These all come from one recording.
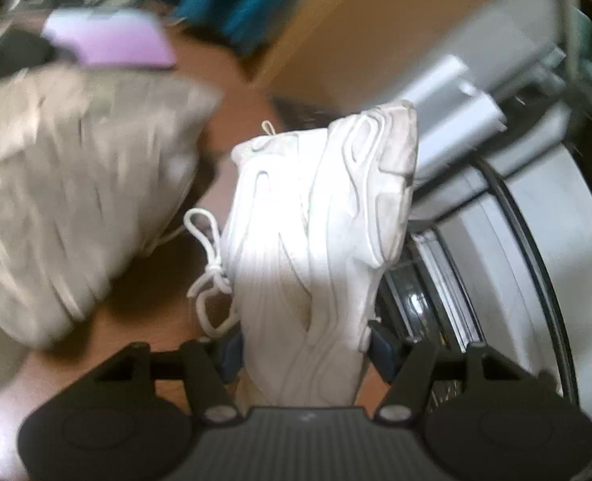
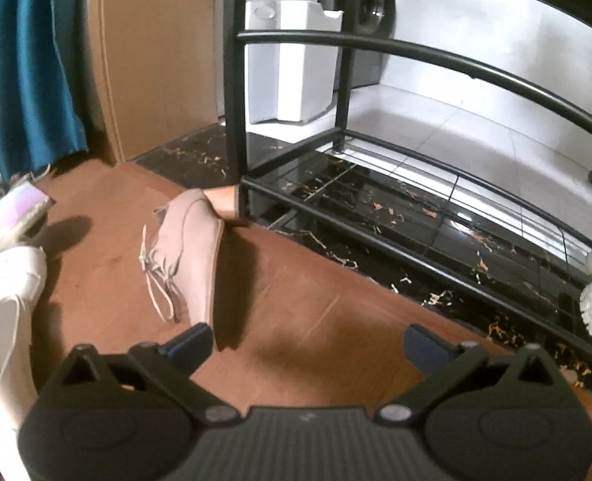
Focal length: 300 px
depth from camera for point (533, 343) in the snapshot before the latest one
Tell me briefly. Depth: 108.1 cm.
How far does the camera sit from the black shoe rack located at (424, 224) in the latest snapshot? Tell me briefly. The black shoe rack located at (424, 224) in the latest snapshot sits about 42.6 cm away.
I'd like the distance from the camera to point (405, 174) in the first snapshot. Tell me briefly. Its depth is about 11.8 cm.
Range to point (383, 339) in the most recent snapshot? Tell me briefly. Roughly 27.4 cm from the viewpoint.
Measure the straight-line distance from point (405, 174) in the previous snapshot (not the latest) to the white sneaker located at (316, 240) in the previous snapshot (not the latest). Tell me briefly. About 4.8 cm apart.
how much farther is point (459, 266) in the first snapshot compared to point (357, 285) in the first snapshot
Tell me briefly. I'd say 65.5 cm.
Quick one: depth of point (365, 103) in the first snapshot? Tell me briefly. 72.5 cm, roughly.
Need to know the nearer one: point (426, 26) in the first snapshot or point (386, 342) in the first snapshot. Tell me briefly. I'd say point (386, 342) in the first snapshot.
